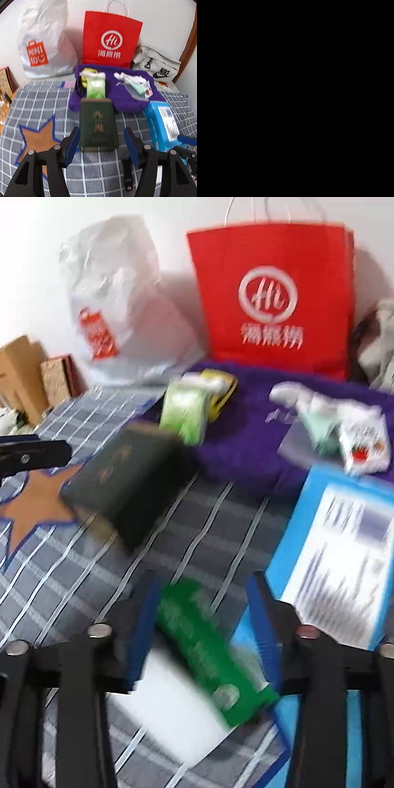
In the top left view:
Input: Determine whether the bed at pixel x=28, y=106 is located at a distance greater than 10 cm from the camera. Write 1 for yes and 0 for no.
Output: 1
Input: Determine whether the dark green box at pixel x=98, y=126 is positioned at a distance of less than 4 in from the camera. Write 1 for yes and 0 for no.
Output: 0
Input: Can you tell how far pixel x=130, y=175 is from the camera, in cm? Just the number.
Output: 16.1
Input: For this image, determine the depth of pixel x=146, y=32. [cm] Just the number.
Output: 37.1
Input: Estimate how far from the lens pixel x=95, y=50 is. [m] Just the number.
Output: 0.350
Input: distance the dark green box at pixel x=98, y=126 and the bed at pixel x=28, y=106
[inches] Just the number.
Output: 9.9
